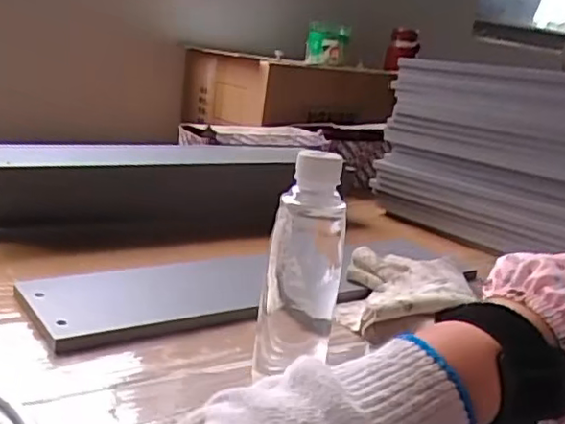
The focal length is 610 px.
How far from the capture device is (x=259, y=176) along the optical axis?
923 mm

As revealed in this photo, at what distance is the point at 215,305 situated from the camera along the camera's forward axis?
69.7 centimetres

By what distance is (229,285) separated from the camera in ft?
2.319

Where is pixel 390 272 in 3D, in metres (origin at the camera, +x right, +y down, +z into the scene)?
(0.123, 0.071, 0.727)

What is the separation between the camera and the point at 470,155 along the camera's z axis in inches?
39.75

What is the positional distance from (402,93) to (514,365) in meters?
0.815

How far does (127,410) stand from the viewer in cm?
42.8

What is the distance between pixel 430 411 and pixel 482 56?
8.242 ft

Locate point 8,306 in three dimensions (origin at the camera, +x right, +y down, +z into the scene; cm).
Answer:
(-26.5, 9.2, 56.5)

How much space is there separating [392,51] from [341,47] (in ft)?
0.792

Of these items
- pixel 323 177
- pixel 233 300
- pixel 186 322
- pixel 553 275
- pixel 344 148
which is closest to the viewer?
pixel 553 275

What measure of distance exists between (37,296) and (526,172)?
77.7 centimetres

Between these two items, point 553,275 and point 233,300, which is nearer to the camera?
point 553,275

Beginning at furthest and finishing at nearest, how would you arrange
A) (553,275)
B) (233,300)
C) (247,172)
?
(247,172) → (233,300) → (553,275)

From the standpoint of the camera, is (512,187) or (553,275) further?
(512,187)

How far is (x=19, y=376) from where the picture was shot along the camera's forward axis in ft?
1.453

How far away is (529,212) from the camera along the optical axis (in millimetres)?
985

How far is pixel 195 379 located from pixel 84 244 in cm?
38.4

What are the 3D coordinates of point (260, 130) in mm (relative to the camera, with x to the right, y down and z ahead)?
(-44, -153, 1164)

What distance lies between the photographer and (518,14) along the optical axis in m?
2.689

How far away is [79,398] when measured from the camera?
431 mm

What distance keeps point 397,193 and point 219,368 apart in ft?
2.142

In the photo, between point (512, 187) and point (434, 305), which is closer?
point (434, 305)
